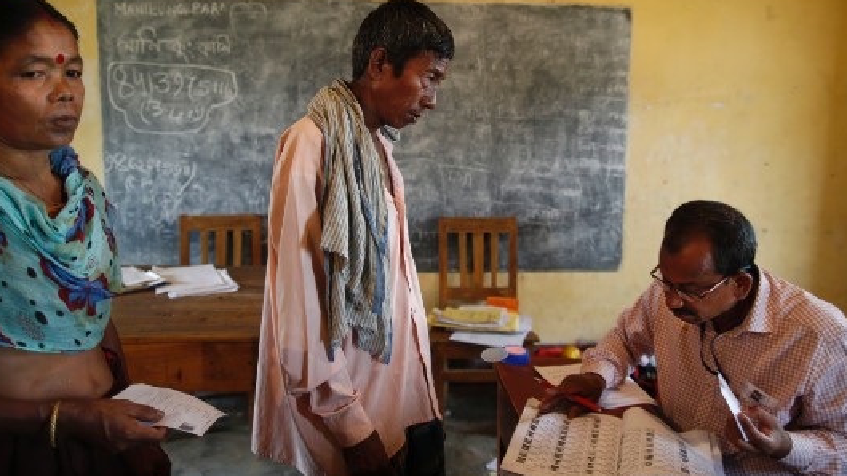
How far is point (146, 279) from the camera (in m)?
2.581
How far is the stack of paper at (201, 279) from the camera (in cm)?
262.5
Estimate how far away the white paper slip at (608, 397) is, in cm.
150.9
